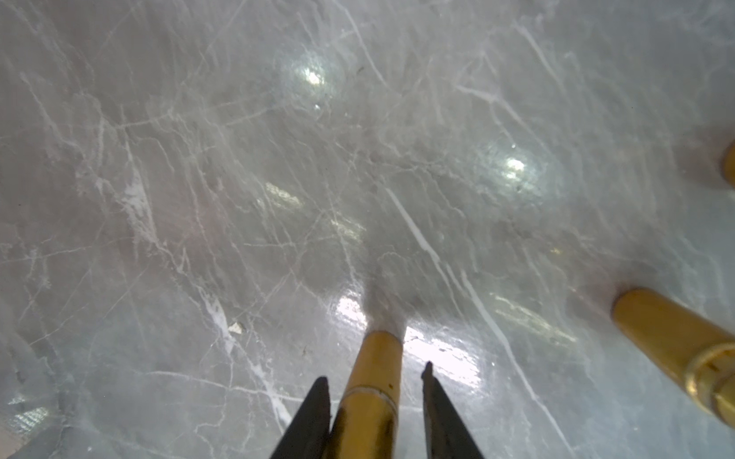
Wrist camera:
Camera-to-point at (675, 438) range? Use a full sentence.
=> The distance between the camera and the point at (675, 438) comes out to 112 mm.
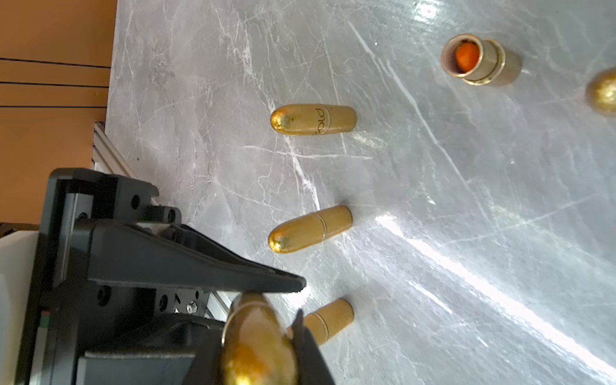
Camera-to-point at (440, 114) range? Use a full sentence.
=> The distance between the camera and the point at (440, 114) comes out to 214 mm.
